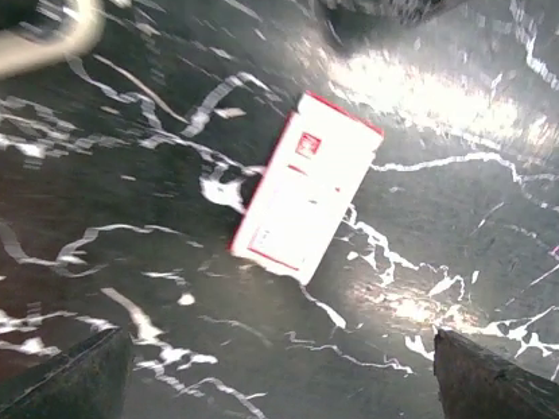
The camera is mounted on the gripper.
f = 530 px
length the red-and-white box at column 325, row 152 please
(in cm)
7.7 cm
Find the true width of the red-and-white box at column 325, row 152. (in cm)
3.9 cm
